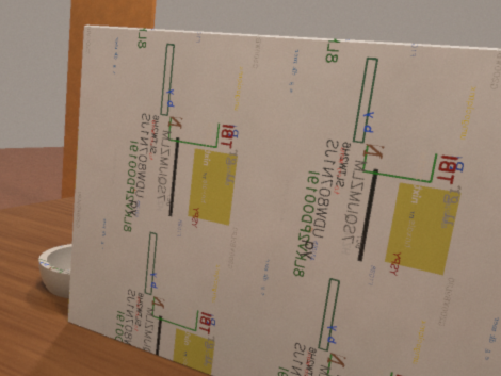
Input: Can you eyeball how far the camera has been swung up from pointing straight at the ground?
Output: ~80°
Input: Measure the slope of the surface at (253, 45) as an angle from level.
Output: ~90°
